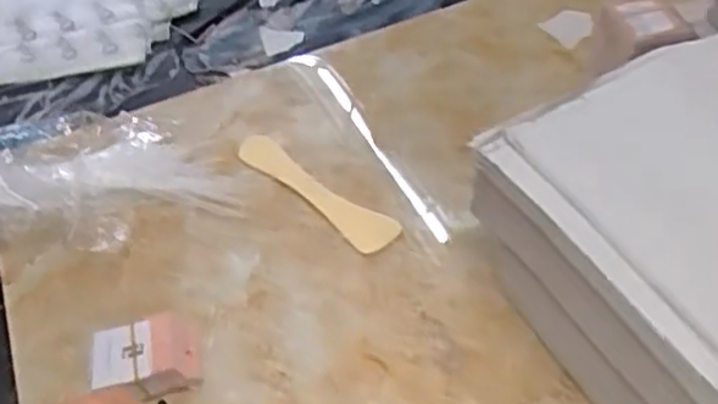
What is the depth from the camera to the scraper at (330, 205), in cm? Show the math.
Edge pixels: (239, 146), (390, 244)
Physical size across the line of sight ≈ 13.5 cm
Apparent size = √((390 − 239)² + (244 − 146)²) = 180 px
Focal length ≈ 780 px
Depth = focal length × physical size ÷ apparent size = 780 × 13.5 ÷ 180 = 58.5 cm
